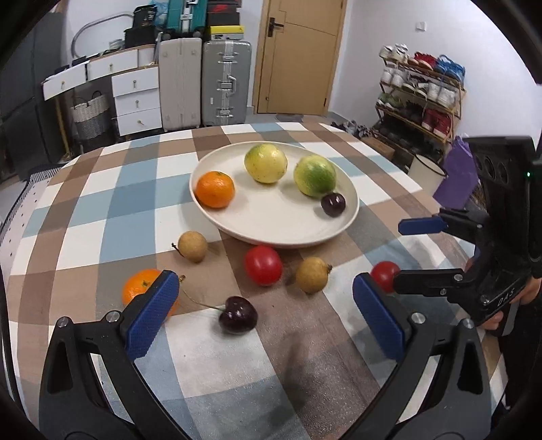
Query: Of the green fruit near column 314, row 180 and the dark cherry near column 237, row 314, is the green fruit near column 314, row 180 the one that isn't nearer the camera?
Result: yes
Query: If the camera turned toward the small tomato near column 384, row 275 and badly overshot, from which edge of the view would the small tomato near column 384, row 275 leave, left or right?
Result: left
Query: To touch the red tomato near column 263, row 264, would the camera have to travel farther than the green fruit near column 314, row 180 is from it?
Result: no
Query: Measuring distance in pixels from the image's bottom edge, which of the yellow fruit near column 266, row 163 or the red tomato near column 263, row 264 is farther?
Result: the yellow fruit
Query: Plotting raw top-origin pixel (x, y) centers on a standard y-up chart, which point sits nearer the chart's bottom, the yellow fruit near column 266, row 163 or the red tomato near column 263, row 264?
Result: the yellow fruit
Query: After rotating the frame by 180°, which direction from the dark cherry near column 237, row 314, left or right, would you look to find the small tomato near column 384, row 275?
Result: left
